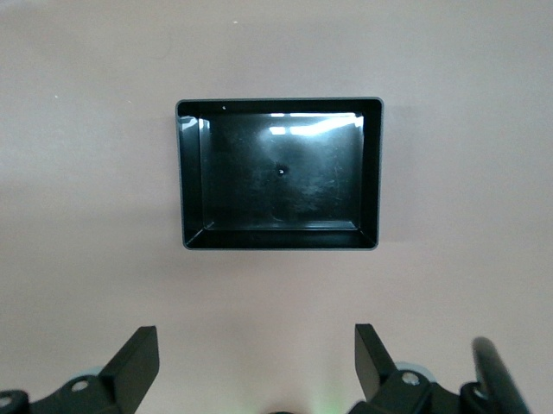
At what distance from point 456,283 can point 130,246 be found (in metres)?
0.645

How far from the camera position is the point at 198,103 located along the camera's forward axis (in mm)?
530

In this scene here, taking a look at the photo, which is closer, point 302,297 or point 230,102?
point 230,102

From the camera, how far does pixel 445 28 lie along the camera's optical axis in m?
0.568

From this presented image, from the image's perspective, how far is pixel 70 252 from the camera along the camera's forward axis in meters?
0.671

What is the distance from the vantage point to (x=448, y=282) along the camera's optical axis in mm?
644

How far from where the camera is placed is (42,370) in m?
0.721

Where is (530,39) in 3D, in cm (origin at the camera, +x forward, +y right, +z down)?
(56.4, 42.9, -28.8)

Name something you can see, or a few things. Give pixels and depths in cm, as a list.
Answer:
- black box [194, 172]: 60.4 cm

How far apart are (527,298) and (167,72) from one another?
806 mm

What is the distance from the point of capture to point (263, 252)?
25.70 inches

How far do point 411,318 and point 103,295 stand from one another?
62.7 centimetres

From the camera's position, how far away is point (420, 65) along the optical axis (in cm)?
58.1

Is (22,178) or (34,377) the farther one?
(34,377)

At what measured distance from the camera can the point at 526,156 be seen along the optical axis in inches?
23.52

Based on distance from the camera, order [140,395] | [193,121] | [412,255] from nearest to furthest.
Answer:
[140,395] < [193,121] < [412,255]

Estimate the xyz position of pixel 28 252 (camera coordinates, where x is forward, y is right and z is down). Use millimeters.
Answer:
(675, -511, 90)

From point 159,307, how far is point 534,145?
77.6 cm
